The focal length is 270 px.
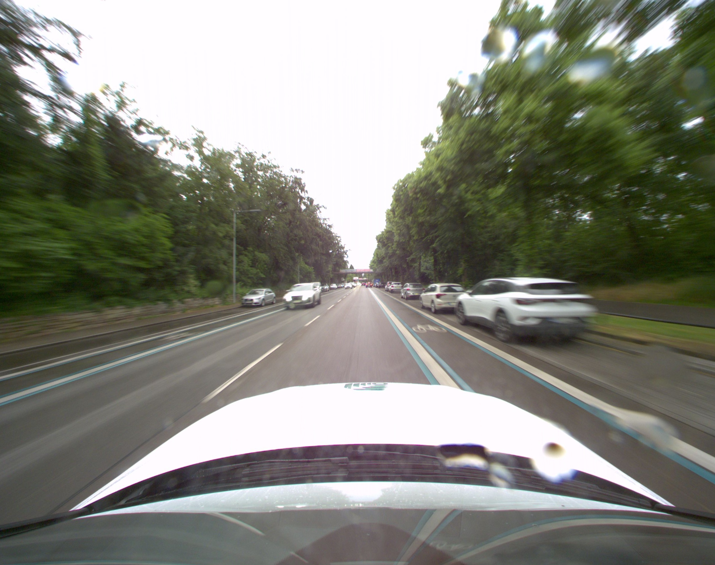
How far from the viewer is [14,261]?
846cm

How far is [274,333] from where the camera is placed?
8113mm

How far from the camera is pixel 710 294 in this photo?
961 centimetres

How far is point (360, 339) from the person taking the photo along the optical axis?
284 inches

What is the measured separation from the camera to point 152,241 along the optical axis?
1407cm

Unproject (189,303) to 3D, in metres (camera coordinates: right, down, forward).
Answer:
(-11.81, 1.52, 18.27)

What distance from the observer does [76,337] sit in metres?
9.35

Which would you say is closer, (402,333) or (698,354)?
(698,354)

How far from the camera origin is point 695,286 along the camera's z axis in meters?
10.1

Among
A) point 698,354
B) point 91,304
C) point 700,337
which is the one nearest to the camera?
point 698,354

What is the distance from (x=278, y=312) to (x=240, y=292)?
12574 mm

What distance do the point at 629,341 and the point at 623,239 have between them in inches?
512

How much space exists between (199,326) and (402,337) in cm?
904

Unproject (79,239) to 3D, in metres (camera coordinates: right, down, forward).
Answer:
(-12.00, -1.71, 11.33)

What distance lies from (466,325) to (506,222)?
53.2ft

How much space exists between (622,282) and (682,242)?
293 centimetres

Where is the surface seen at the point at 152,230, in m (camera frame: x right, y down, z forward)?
(-10.76, -2.52, 13.68)

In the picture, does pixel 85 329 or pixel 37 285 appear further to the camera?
pixel 85 329

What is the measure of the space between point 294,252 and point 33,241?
25.8 metres

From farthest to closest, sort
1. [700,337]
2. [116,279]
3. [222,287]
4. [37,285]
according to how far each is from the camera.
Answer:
1. [222,287]
2. [116,279]
3. [37,285]
4. [700,337]

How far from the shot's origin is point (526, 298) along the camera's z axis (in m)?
6.10

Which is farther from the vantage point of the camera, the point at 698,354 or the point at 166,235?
the point at 166,235

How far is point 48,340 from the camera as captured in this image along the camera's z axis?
8905 millimetres
